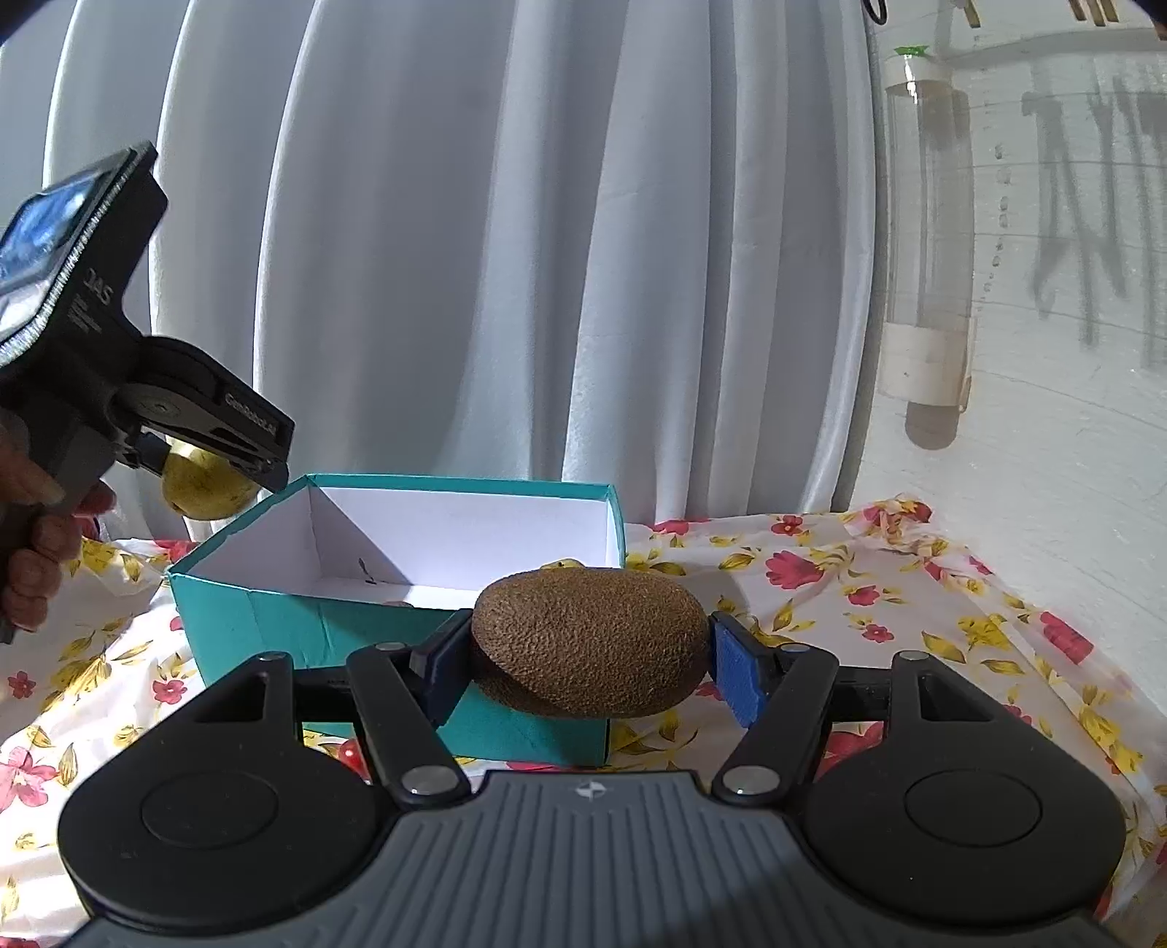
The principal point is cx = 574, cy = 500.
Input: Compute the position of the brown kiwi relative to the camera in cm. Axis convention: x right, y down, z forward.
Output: -0.5, 3.4, 11.7
